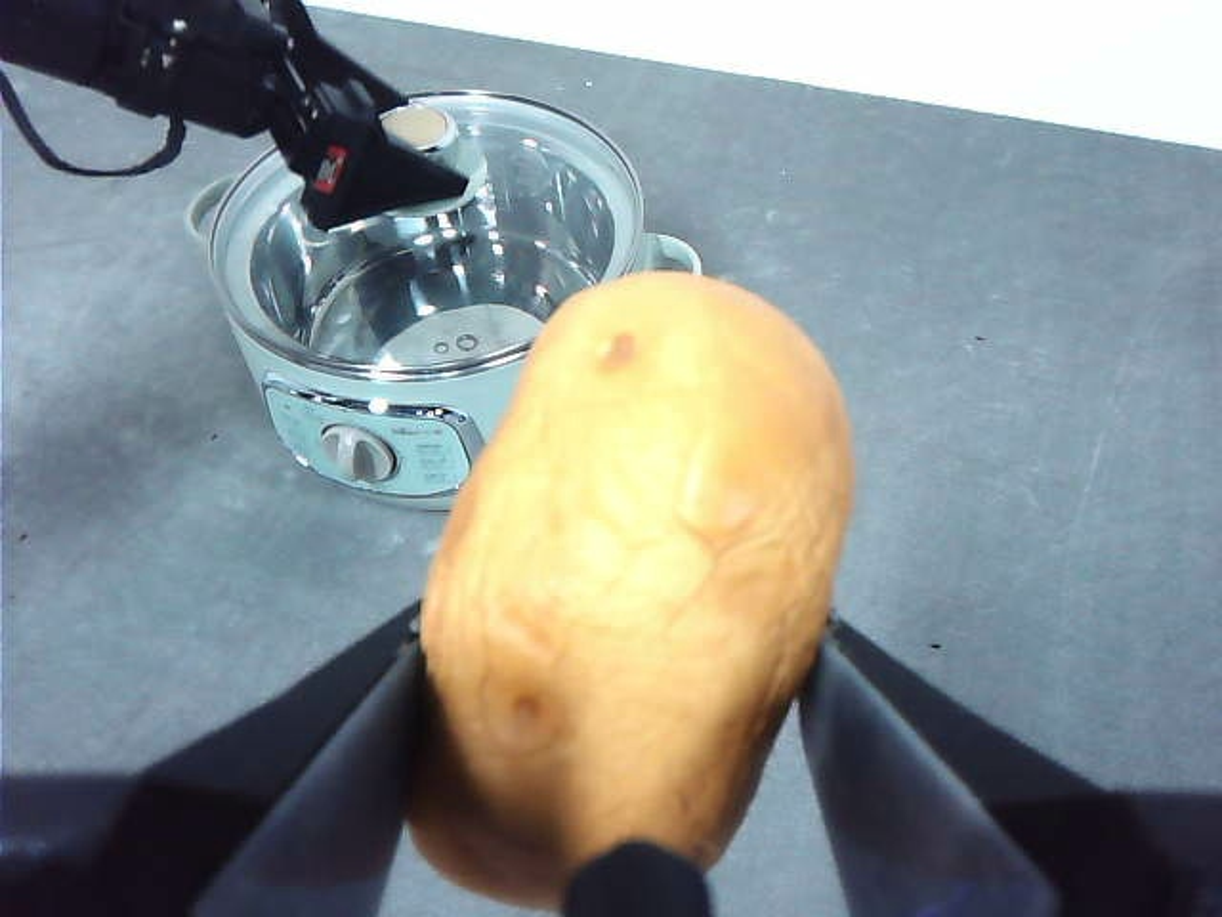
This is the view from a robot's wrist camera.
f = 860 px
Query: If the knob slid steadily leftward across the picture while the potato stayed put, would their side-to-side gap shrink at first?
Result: no
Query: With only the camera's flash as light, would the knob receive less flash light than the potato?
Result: yes
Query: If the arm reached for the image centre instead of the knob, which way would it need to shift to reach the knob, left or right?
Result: left
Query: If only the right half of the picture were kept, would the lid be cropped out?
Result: yes
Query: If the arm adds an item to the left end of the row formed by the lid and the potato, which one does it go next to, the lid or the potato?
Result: the lid
